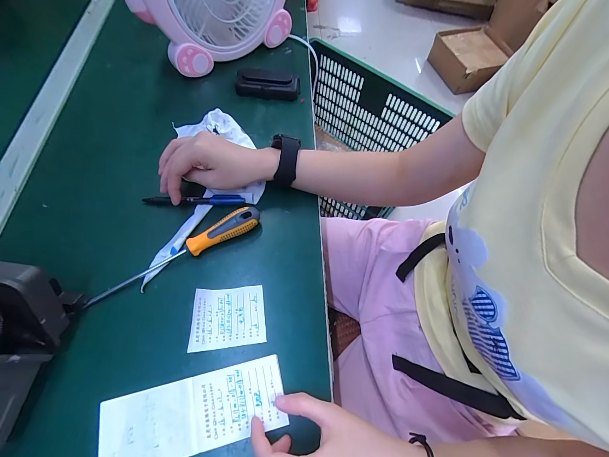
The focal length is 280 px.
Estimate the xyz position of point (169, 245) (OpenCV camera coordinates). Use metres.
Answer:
(-0.168, 0.021, 0.344)

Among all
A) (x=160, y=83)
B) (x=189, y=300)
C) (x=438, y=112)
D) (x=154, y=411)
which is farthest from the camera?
(x=438, y=112)

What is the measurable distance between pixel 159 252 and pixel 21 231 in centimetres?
17.3

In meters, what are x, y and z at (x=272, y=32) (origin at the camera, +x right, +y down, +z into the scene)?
(-0.058, -0.352, 0.497)

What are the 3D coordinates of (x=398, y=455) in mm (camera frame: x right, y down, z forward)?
(84, 203, 248)

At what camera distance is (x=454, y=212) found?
0.284 meters

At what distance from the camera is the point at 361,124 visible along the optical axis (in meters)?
1.150

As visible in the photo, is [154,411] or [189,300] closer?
[154,411]

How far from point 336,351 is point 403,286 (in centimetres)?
20.3

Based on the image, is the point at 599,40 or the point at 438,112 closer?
the point at 599,40

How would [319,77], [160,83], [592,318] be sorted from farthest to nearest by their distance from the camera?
[319,77]
[160,83]
[592,318]

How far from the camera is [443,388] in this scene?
0.372 m

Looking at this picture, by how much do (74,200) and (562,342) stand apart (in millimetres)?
531

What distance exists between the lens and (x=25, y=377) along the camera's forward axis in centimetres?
25.0

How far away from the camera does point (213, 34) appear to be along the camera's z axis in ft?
1.696

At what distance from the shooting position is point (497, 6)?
4.657ft

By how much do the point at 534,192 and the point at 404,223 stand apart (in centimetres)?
31.3

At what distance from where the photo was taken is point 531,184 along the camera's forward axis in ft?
0.664

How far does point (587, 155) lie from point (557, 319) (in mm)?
106

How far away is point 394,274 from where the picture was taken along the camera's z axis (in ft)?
1.485

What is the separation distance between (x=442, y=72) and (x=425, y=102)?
72.8 centimetres

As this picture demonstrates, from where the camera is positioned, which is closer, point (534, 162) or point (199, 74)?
point (534, 162)

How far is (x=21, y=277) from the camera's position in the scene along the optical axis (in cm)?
24.2
